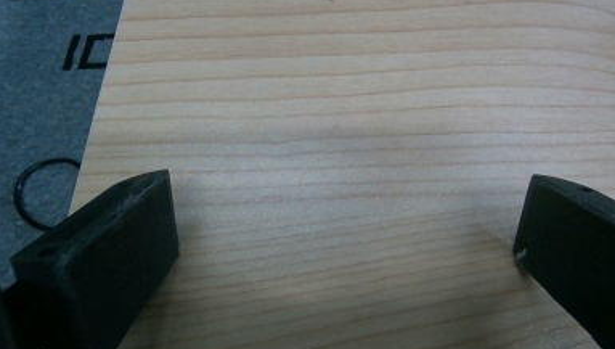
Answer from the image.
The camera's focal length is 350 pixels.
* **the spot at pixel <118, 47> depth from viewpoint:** 13.3 cm
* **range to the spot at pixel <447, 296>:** 9.7 cm
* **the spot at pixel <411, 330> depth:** 9.4 cm
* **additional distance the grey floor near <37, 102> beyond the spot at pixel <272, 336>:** 73.5 cm
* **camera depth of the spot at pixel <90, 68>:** 86.4 cm
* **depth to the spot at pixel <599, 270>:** 6.6 cm
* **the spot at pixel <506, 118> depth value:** 11.6 cm
